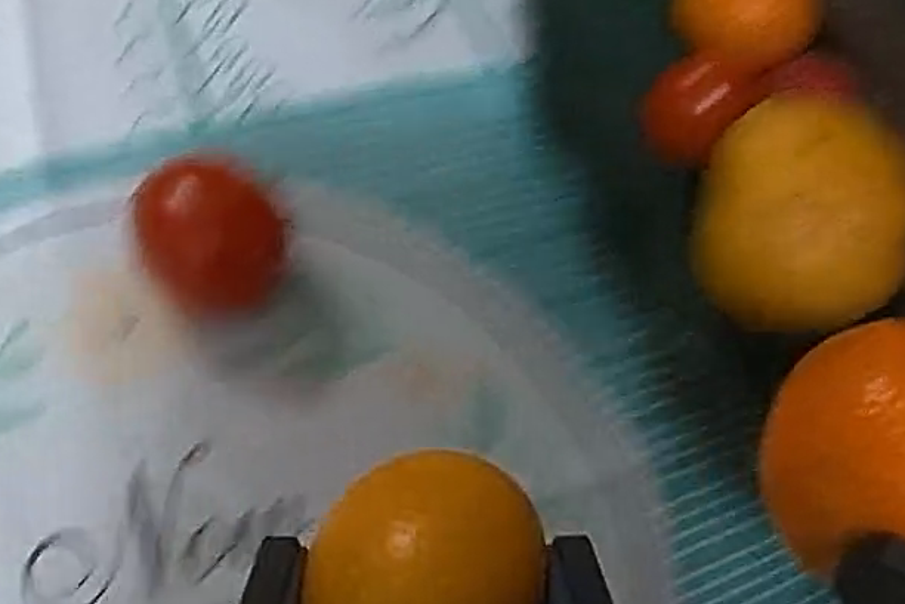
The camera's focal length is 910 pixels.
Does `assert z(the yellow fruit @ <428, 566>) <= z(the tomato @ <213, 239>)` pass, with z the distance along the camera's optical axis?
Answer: yes
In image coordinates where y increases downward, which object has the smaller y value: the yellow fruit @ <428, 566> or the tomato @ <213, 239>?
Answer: the tomato
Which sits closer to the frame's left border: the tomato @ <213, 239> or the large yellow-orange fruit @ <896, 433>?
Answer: the tomato
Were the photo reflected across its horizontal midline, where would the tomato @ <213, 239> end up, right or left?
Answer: left
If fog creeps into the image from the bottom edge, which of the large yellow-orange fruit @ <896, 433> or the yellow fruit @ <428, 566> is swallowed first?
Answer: the yellow fruit
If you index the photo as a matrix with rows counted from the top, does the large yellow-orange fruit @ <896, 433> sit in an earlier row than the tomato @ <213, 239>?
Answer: no
